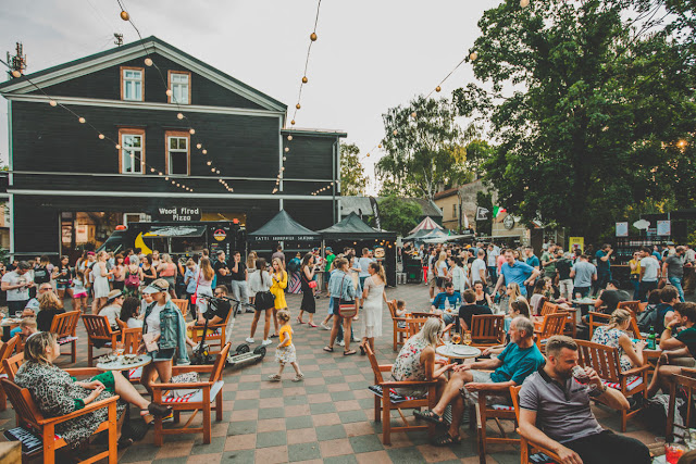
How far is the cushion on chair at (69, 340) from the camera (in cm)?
582.8
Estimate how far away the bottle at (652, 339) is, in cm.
466.8
